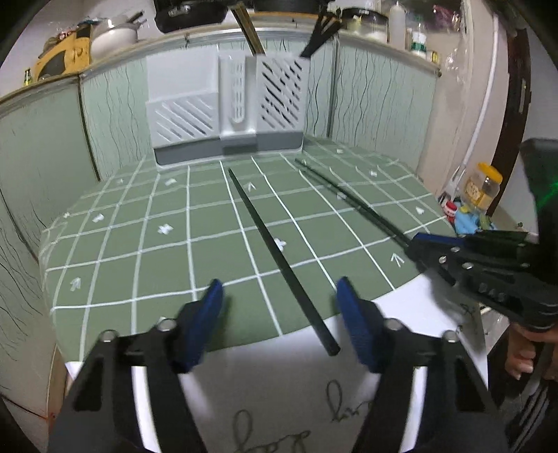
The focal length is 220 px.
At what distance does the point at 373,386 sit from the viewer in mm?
92

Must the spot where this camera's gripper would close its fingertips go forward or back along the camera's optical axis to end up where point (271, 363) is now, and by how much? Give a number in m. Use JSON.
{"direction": "back", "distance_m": 0.025}

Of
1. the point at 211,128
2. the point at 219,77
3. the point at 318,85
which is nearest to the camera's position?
the point at 219,77

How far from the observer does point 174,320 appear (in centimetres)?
7.6

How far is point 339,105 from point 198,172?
0.532 meters

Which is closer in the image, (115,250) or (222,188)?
(115,250)

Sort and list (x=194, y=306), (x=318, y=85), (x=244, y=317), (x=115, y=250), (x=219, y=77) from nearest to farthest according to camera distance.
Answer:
(x=194, y=306), (x=244, y=317), (x=115, y=250), (x=219, y=77), (x=318, y=85)

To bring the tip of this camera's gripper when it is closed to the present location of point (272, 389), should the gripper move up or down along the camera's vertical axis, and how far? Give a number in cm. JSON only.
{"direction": "down", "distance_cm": 5.0}

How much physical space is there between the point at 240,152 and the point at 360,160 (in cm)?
20.7

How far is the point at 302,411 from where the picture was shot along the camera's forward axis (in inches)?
3.23

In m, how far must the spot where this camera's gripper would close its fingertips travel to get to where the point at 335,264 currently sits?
0.057

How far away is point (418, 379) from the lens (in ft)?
0.289

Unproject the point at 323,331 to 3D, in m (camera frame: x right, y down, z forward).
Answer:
(0.028, 0.063, 0.122)

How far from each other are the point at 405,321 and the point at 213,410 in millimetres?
137

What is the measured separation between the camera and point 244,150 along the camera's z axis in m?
0.311

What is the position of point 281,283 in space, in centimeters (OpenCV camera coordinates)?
(0.2, 3.8, 14.9)

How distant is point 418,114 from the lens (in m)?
0.598

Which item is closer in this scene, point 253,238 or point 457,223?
point 253,238

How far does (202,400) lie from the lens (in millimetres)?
82

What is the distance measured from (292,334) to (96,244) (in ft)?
0.678

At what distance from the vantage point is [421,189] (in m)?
0.278

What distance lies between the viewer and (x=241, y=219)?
0.200 metres

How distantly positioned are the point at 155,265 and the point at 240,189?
0.130 metres

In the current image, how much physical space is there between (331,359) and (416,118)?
0.866m

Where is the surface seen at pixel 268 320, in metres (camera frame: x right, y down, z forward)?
(-0.007, 0.057, 0.128)

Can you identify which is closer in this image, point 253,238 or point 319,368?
point 319,368

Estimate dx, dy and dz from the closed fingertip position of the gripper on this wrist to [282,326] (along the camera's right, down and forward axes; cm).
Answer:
(0.2, 2.5, -0.6)
